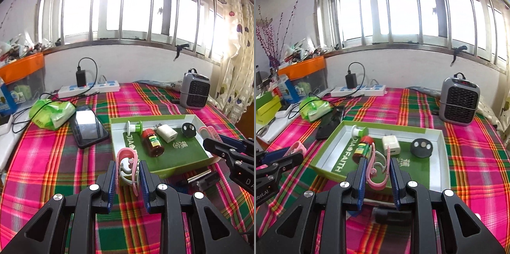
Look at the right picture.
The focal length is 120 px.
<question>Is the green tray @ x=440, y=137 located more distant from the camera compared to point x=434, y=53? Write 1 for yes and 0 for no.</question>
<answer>0</answer>
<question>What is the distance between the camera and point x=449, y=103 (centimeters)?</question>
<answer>28 centimeters</answer>
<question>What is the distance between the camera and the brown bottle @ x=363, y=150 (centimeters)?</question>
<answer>21 centimeters</answer>
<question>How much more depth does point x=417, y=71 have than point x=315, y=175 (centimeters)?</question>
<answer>30 centimeters</answer>
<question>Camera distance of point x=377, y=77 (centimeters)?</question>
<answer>57 centimeters</answer>
